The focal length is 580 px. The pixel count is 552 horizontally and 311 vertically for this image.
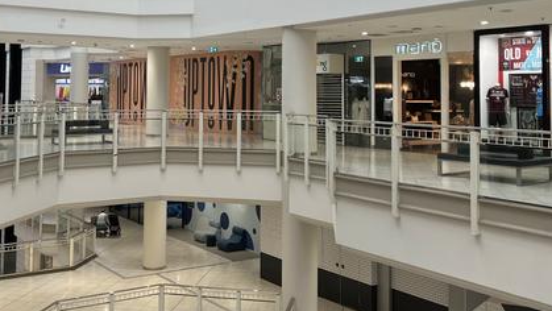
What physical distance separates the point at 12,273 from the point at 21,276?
265 millimetres

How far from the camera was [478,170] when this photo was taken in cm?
706

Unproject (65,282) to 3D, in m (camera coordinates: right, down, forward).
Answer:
(-6.01, 3.62, 16.37)

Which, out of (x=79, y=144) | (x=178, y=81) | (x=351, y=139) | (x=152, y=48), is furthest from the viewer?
(x=178, y=81)

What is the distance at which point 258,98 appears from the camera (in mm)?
20274

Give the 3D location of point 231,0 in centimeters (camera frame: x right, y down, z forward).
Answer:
(-111, -383, 1414)

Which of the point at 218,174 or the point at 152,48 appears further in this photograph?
the point at 152,48

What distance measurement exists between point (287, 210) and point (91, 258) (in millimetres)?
9780

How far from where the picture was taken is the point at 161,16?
1575 centimetres

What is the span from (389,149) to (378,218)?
1.03 metres

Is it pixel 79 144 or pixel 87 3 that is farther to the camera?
pixel 87 3

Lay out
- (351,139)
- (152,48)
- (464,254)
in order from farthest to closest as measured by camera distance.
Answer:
(152,48) > (351,139) > (464,254)

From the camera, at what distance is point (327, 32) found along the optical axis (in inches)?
546

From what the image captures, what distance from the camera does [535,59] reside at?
499 inches

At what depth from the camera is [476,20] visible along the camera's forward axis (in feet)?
38.2

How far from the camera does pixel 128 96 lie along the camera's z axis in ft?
96.2

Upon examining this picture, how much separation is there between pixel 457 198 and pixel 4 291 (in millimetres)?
12543

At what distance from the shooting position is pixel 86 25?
50.0 feet

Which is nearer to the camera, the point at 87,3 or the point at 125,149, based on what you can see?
the point at 125,149

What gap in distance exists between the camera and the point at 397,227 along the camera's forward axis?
824cm

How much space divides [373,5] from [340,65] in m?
6.16

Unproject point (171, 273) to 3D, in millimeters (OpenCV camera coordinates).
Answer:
(-3211, 3623, 17821)

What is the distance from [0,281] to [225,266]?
6830 mm
